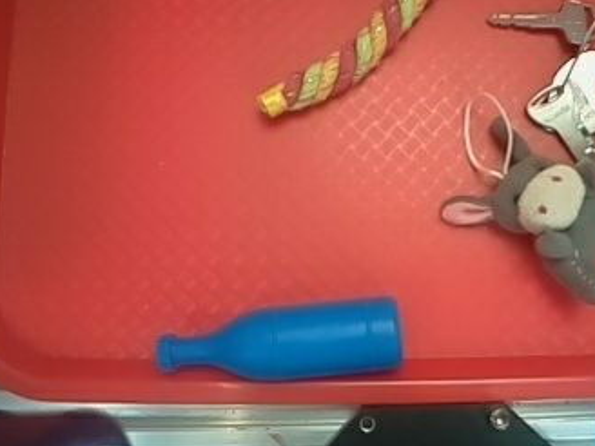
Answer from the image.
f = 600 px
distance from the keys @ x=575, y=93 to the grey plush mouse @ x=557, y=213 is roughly 7.1 cm
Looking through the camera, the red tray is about 29.1 cm away.
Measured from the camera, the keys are 29.4 cm away.
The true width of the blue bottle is 3.1 cm.
